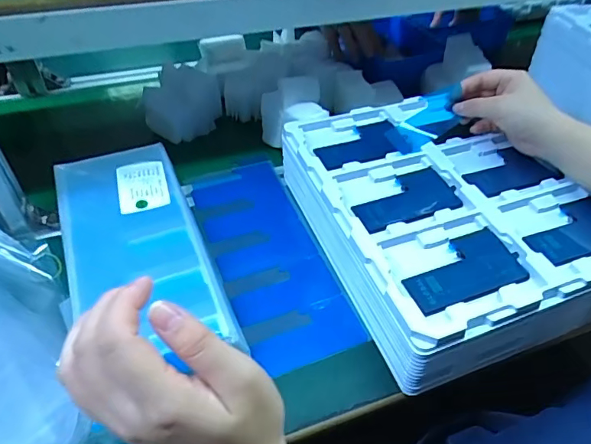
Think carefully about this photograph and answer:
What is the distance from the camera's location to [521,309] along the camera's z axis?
370 mm

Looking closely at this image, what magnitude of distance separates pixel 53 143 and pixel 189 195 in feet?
1.310

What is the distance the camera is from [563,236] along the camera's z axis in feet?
1.417

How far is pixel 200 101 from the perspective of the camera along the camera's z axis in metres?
0.734

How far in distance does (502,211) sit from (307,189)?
0.202 m

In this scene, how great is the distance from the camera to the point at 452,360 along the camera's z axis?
0.378m

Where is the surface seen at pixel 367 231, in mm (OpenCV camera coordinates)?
(68, 9, 439)

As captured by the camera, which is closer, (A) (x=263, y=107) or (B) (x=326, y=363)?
(B) (x=326, y=363)

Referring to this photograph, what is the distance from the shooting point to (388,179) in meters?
0.494

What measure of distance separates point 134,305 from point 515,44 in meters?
1.014

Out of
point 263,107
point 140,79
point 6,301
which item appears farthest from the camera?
point 140,79

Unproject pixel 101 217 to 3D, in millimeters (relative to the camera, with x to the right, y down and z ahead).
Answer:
(-198, -5, 505)

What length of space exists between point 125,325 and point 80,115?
2.158ft

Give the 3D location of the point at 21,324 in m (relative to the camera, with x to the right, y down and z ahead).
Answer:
(-0.252, 0.095, 0.460)

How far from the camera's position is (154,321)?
242 millimetres

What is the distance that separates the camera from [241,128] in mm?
699

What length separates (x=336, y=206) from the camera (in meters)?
0.461

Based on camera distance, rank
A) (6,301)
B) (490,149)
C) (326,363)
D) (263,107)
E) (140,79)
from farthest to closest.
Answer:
1. (140,79)
2. (263,107)
3. (490,149)
4. (6,301)
5. (326,363)

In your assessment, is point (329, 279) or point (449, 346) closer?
point (449, 346)

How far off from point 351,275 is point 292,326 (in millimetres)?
74

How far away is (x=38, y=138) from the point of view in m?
0.841

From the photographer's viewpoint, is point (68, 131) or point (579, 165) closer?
point (579, 165)

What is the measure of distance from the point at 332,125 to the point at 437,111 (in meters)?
0.143
